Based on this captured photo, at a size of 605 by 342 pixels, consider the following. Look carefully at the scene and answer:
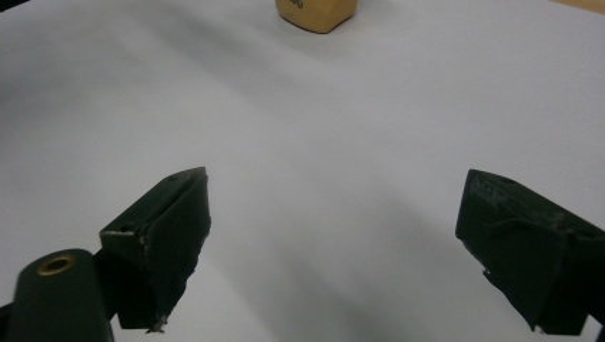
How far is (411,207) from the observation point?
19.3cm

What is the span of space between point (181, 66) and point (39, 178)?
14.9 centimetres

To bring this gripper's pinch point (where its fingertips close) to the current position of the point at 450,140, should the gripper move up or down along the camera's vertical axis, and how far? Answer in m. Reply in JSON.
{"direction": "up", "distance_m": 0.028}

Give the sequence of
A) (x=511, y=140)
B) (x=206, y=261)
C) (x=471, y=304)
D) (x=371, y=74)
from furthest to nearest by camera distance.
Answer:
(x=371, y=74), (x=511, y=140), (x=206, y=261), (x=471, y=304)

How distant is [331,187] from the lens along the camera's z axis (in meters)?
0.206

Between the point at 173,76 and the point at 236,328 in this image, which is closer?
the point at 236,328

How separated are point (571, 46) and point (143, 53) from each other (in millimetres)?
396

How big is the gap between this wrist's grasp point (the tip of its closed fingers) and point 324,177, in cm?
9.9

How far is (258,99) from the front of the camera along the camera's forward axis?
0.857 feet

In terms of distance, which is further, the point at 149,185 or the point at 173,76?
the point at 173,76

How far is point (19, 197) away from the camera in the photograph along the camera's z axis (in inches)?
8.86

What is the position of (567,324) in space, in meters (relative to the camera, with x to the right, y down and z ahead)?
(0.057, 0.033, 0.066)

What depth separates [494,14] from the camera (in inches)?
11.80

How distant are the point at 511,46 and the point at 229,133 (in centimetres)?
25.7

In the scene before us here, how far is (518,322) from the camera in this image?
0.153 meters

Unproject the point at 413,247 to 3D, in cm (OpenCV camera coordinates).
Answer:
(6.4, 4.4, 17.9)

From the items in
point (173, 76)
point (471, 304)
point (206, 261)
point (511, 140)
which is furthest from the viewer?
point (173, 76)

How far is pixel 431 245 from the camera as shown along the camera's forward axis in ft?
0.585

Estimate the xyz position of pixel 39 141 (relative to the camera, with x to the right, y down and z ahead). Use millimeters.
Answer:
(-218, -24, 255)

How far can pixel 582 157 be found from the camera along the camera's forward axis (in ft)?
0.663

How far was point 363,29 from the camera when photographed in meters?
0.304

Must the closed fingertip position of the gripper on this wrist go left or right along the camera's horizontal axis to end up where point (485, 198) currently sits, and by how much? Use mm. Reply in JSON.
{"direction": "right", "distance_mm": 40}

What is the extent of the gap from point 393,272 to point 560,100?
0.190 m

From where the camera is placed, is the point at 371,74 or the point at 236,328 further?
the point at 371,74

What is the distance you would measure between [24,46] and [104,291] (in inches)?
16.28

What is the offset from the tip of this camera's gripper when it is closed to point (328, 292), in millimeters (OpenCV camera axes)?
(6, 60, 57)

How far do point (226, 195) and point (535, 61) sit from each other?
27.4cm
